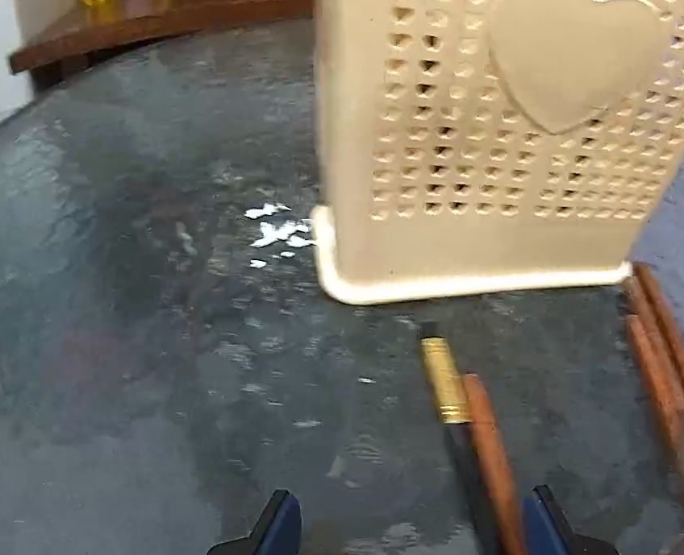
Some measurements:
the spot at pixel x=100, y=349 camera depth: 17 centimetres.
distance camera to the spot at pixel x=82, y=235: 22 centimetres.
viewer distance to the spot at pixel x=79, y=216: 23 centimetres.
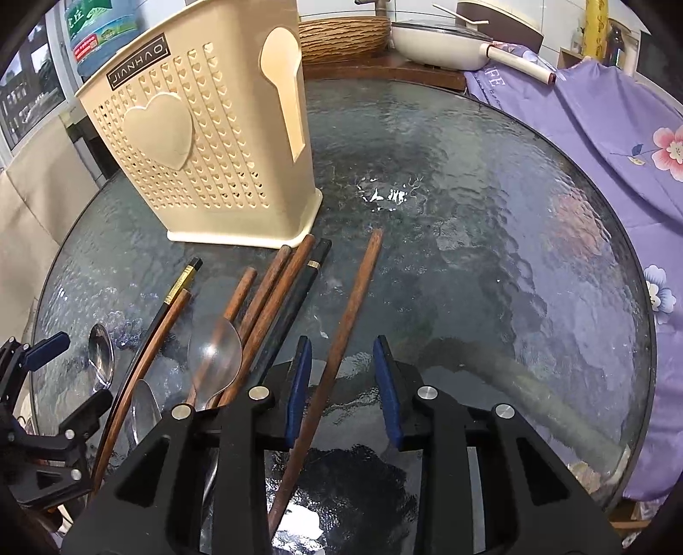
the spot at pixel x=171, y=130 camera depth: 10 centimetres.
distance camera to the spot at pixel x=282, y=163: 13 centimetres.
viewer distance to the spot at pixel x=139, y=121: 9 centimetres.
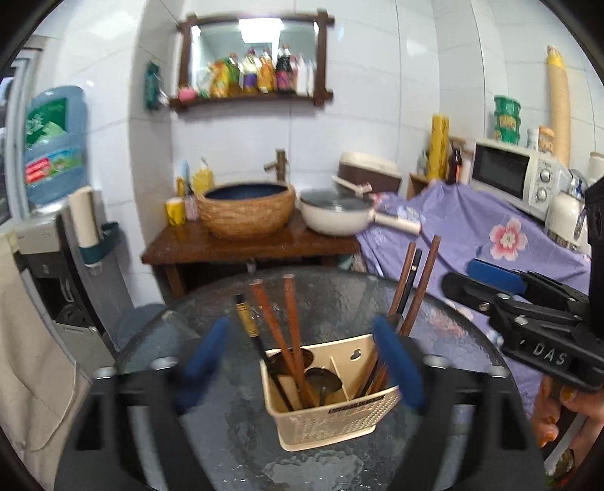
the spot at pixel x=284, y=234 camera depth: 84 centimetres.
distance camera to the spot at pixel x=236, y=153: 101 centimetres.
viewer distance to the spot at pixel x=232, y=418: 27 centimetres.
